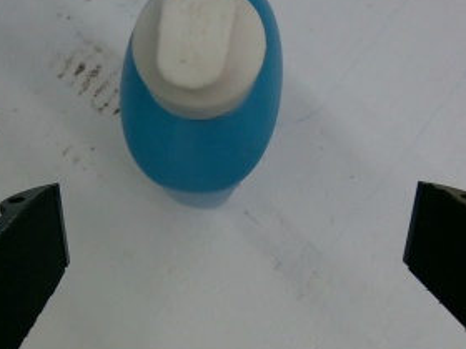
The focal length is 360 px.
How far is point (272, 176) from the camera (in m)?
0.27
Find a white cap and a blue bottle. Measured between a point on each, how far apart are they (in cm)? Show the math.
White cap: pixel (200, 30), depth ≈ 7.7 cm
Blue bottle: pixel (202, 65), depth ≈ 7.6 cm
Difference across the image ≈ 0.8 cm
Depth difference = 7.7 - 7.6 = 0.1 cm
Straight-line distance = √(difference across the image² + depth difference²) = √(0.8² + 0.1²) = 0.8 cm
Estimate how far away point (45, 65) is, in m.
0.29
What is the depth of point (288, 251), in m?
0.27
